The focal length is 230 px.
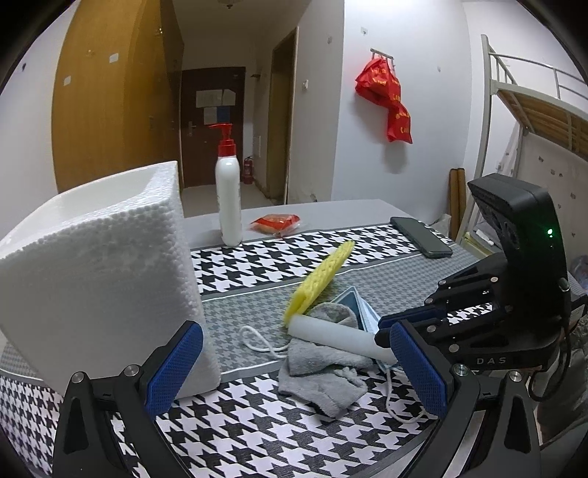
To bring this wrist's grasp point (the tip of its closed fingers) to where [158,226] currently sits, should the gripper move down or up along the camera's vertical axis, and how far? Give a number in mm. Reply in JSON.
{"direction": "up", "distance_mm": 47}

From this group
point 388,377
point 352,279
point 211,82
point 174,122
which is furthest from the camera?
point 211,82

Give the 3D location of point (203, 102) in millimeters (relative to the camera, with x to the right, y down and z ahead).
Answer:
(-1467, -2433, 2772)

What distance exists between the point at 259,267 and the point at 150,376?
0.267 m

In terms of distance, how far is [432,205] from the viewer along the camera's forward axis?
185.7 centimetres

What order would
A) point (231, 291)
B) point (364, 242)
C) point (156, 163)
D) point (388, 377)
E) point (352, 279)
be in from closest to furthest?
point (388, 377), point (231, 291), point (352, 279), point (364, 242), point (156, 163)

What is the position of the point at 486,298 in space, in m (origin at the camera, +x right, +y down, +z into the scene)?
(0.158, 0.035, 0.136)

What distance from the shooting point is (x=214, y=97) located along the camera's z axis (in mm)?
2791

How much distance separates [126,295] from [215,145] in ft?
12.623

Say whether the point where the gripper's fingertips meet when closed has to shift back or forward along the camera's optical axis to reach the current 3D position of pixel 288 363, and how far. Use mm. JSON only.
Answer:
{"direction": "forward", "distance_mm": 58}

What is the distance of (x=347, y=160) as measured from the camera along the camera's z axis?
134.4 cm

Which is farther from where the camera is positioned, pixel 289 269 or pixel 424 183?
pixel 424 183

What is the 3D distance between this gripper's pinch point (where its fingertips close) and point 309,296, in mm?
74

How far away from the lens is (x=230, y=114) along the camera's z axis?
9.985 feet

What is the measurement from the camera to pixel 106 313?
0.085m

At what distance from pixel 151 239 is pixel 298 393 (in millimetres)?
158

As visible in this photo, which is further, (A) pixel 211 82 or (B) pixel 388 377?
(A) pixel 211 82

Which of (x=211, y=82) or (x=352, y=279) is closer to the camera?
(x=352, y=279)

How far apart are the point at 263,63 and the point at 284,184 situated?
1879 mm

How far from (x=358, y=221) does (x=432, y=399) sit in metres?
0.459

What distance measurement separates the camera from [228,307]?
253 millimetres

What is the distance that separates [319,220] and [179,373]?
43.1 centimetres

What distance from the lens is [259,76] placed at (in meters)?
2.542

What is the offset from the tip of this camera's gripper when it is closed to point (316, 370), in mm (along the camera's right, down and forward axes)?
(18, 63, 46)

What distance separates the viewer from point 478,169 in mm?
937

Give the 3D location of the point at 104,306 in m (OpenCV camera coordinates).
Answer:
(-0.099, 0.026, 0.083)

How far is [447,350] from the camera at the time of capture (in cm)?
10.8
